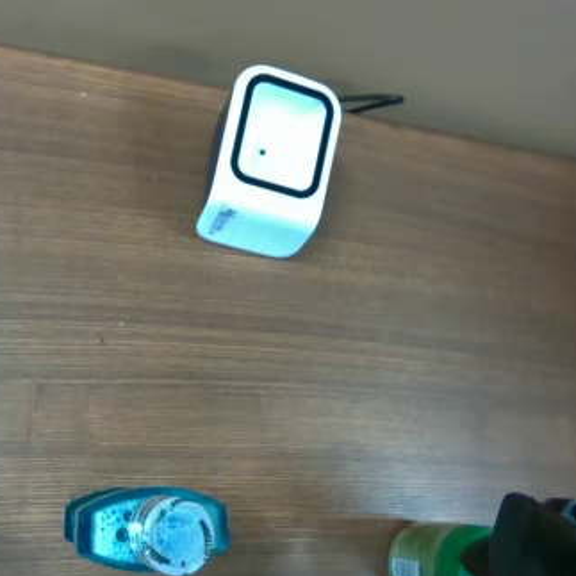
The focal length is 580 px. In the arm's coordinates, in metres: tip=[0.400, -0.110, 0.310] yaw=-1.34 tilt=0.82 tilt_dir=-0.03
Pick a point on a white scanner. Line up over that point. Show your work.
White scanner: at (277, 132)
Spot straight below the gripper: (70, 520)
Gap right in the image ≈ 0.125 m
Gap up in the image ≈ 0.281 m
Image right, in the arm's axes = (cos(yaw), sin(yaw)) = (cos(-1.34), sin(-1.34)) = (0.229, -0.973)
Image up, in the arm's axes = (-sin(yaw), cos(yaw)) = (0.973, 0.229)
Move = gap right × image right + gap up × image up = 0.125 × (0.229, -0.973) + 0.281 × (0.973, 0.229) = (0.302, -0.057) m
New position = tip + move = (0.400, -0.110) + (0.302, -0.057) = (0.702, -0.167) m
Distance to move = √(0.302² + (-0.057)²) = 0.307 m
Lined up before moving (within 0.02 m)? 0.307 ≥ 0.02, so no
